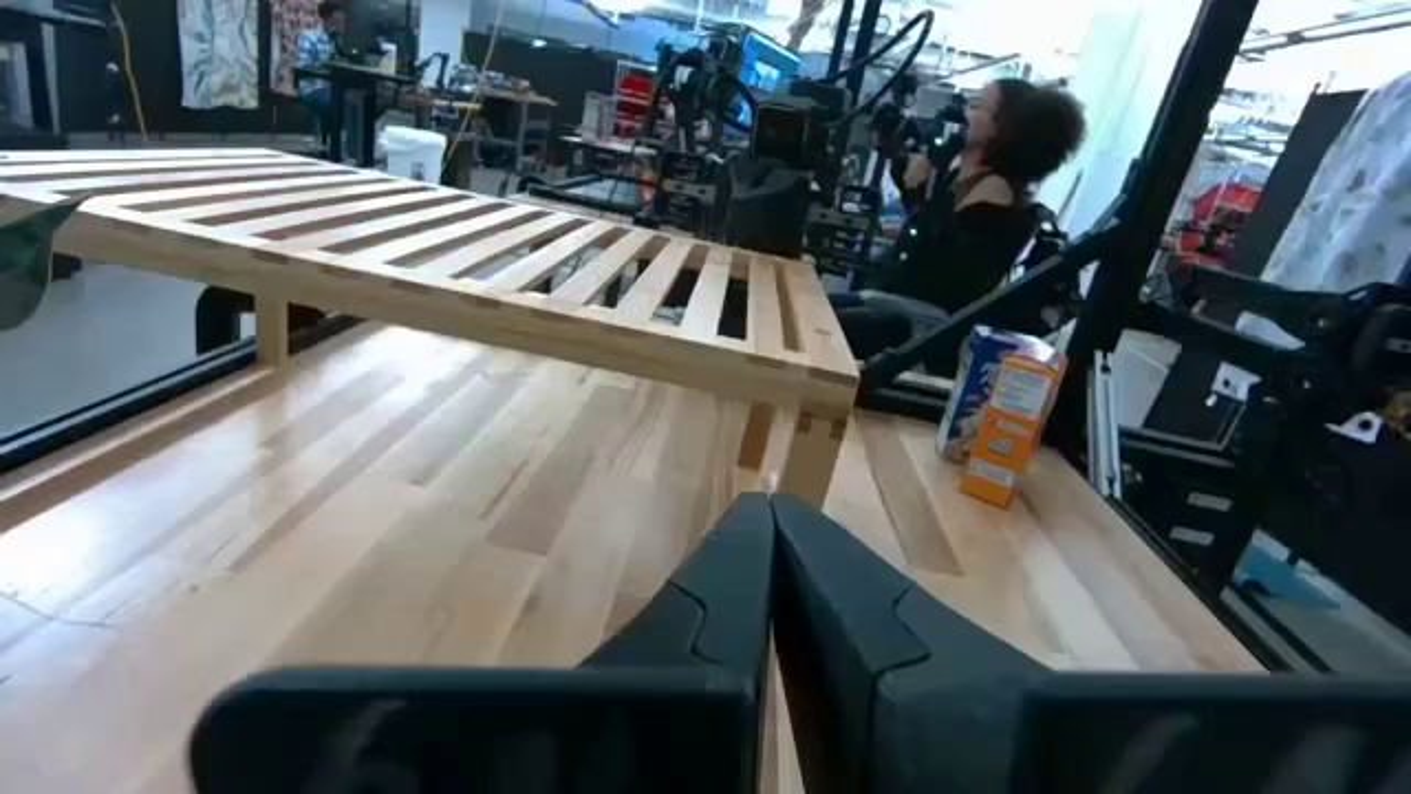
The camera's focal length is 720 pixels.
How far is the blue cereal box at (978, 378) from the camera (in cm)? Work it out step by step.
Actual span ≈ 12.1 cm
Edges: (937, 442), (1008, 333)
Apparent span = sqrt((1008 - 937)^2 + (442 - 333)^2) = 130 px
Distance = focal length * actual span / apparent span = 720 * 12.1 / 130 = 67.0 cm
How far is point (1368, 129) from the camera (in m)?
2.668
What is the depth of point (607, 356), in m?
0.268
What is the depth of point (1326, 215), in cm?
282.5
